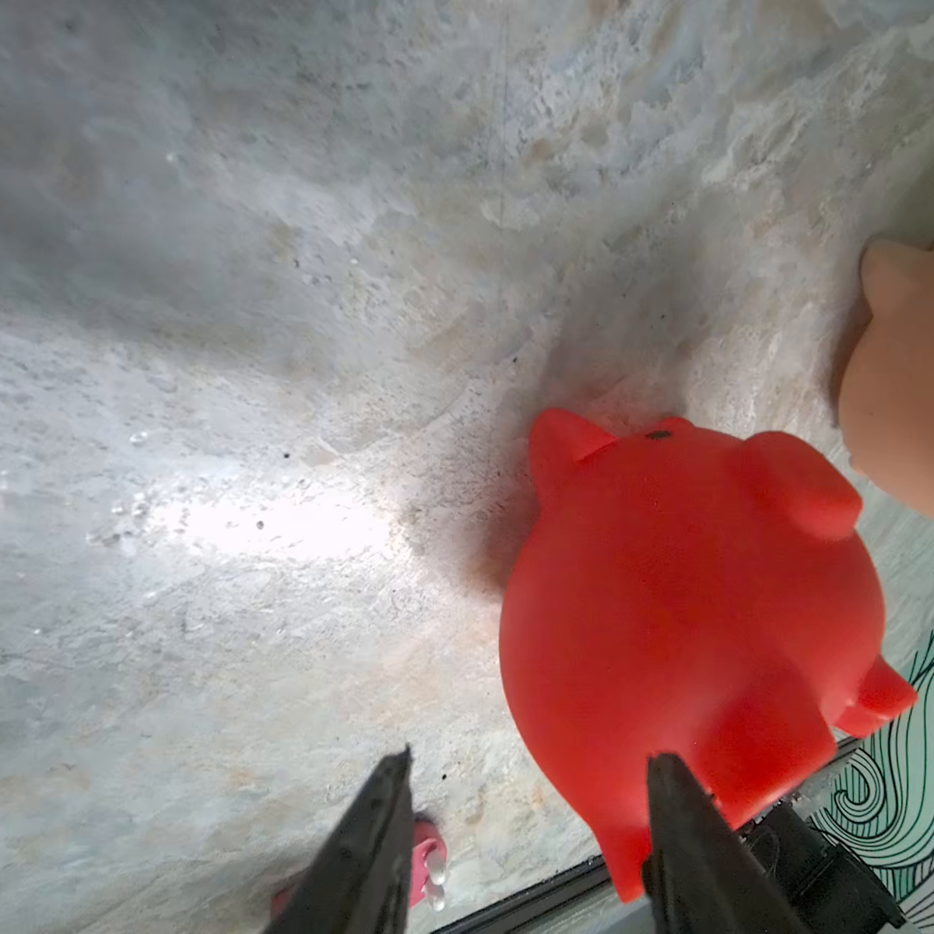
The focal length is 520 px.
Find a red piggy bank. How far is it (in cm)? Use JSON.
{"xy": [696, 611], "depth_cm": 12.3}
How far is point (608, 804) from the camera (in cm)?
13.4
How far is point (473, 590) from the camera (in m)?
0.190
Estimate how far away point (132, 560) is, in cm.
12.6
